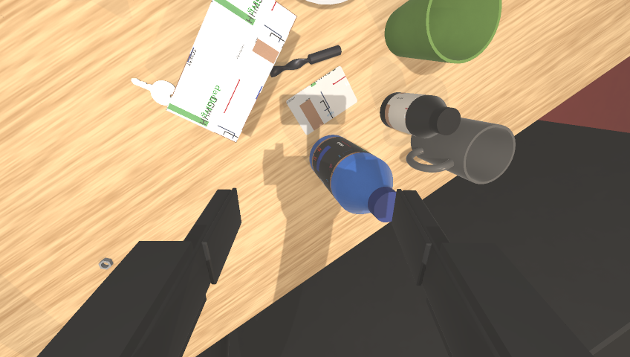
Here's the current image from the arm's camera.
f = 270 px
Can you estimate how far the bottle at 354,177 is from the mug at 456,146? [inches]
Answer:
6.0 in
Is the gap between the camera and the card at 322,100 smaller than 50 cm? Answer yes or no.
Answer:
yes
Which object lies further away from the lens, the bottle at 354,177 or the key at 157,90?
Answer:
the key
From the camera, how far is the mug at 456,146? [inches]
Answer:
13.1 in
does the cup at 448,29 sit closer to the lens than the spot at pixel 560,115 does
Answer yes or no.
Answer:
yes
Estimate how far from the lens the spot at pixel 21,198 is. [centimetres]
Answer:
31.5 cm
